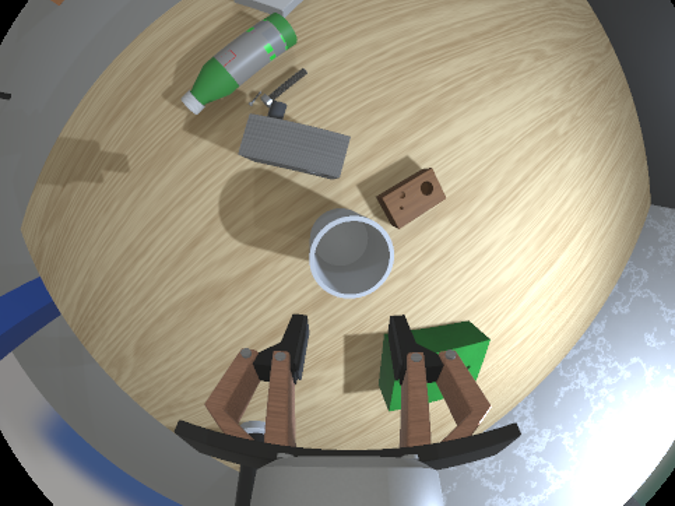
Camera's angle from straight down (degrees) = 17
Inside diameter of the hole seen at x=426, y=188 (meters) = 0.017
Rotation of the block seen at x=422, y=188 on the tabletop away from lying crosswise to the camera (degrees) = 31
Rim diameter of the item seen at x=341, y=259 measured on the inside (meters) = 0.067
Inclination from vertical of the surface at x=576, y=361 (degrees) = 0
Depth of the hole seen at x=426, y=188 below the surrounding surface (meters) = 0.013
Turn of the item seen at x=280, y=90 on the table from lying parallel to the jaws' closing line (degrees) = 43
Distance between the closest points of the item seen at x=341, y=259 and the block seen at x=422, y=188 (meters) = 0.025
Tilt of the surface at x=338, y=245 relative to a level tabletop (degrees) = 0
